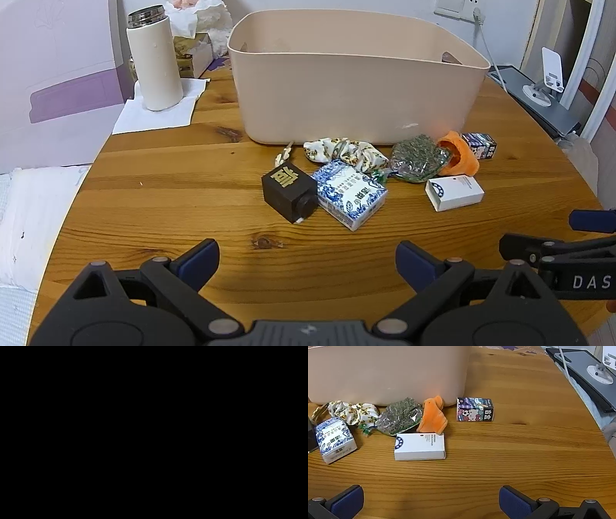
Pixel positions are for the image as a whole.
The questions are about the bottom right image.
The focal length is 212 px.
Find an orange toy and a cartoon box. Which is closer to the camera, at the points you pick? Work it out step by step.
Orange toy: at (434, 415), depth: about 25.0 cm
Cartoon box: at (474, 409), depth: about 28.4 cm
Depths: 25.0 < 28.4
Closer to the camera: orange toy
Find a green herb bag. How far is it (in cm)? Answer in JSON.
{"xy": [400, 415], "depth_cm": 26.9}
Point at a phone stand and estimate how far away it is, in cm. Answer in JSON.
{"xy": [597, 375], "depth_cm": 48.2}
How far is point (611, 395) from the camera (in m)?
0.429
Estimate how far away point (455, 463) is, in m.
0.247
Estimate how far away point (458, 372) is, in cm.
26.8
